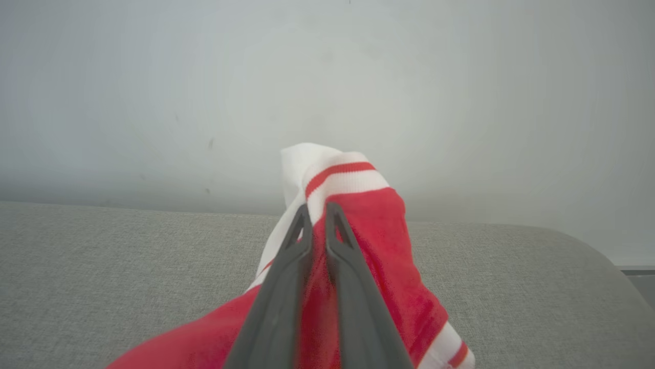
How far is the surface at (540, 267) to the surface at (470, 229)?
roughly 6.5 cm

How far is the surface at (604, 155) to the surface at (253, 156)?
roughly 49.4 cm

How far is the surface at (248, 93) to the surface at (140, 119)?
roughly 14.4 cm

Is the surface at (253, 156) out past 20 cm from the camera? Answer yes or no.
yes

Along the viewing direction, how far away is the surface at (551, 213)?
roughly 42.7 cm

